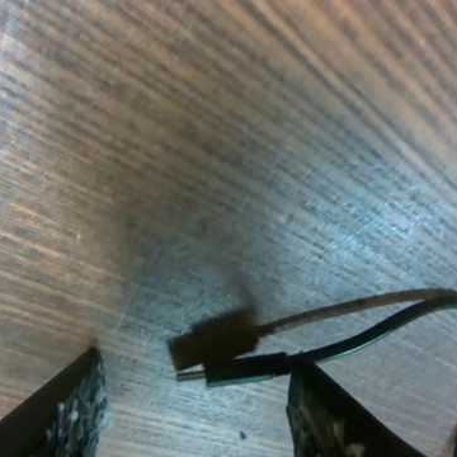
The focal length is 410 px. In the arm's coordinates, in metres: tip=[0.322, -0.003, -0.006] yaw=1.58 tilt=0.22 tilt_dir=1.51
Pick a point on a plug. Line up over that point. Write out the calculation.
Plug: pixel (234, 370)
Going straight down, the gripper lands at: (192, 351)
Error right in the image ~ 0.010 m
Error up in the image ~ -0.005 m
Image right, in the arm's axes = (cos(yaw), sin(yaw)) = (cos(1.58), sin(1.58)) = (-0.009, 1.000)
Image up, in the arm's axes = (-sin(yaw), cos(yaw)) = (-1.000, -0.009)
Move = error right * image right + error up * image up = 0.010 * (-0.009, 1.000) + (-0.005) * (-1.000, -0.009) = (0.005, 0.010) m
New position = tip + move = (0.322, -0.003) + (0.005, 0.010) = (0.327, 0.007) m
Distance to move = sqrt(0.005**2 + 0.010**2) = 0.011 m
Lined up before the move (within 0.02 m)? 0.011 < 0.02, so yes
